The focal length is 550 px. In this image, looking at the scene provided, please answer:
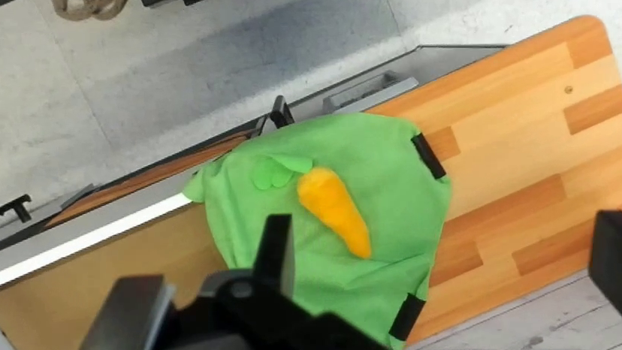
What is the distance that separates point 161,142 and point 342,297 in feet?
2.28

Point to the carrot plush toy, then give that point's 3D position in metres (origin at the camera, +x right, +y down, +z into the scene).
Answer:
(333, 211), at (0.022, 0.034, 0.520)

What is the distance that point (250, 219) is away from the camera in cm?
55.2

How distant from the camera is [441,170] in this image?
53.4 centimetres

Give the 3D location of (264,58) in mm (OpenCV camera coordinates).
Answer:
(-91, -229, 1090)

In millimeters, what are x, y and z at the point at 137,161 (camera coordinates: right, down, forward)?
(-350, -27, 1146)

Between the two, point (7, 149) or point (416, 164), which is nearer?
point (416, 164)

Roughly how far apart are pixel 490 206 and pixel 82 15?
863 mm

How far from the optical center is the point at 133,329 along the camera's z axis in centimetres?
9.8

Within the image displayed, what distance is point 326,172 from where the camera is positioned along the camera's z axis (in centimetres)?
52.1

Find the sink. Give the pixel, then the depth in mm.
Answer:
(75, 292), 669 mm

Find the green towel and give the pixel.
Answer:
(390, 159)

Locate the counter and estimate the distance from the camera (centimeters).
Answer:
(532, 157), 53.9 centimeters

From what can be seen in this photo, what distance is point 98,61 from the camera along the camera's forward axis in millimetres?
1100

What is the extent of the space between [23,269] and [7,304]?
103 mm

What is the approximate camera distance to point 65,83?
3.644 ft

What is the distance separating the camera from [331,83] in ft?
3.60

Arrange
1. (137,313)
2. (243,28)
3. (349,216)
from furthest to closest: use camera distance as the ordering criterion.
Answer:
(243,28) > (349,216) > (137,313)

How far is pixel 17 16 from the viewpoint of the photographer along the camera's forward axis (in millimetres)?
1081

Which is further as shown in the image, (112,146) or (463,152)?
(112,146)

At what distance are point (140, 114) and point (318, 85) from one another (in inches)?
14.15
